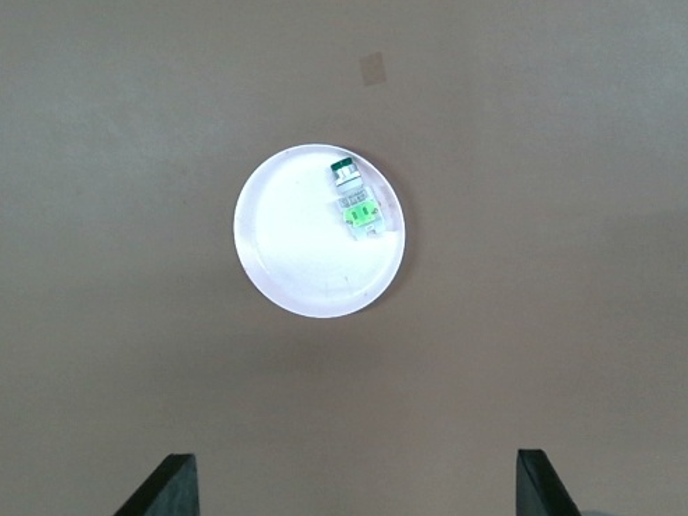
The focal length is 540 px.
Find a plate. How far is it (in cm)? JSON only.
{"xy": [299, 251], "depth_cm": 59.1}
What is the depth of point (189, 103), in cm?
57.9
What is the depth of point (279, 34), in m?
0.55
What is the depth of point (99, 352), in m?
0.65
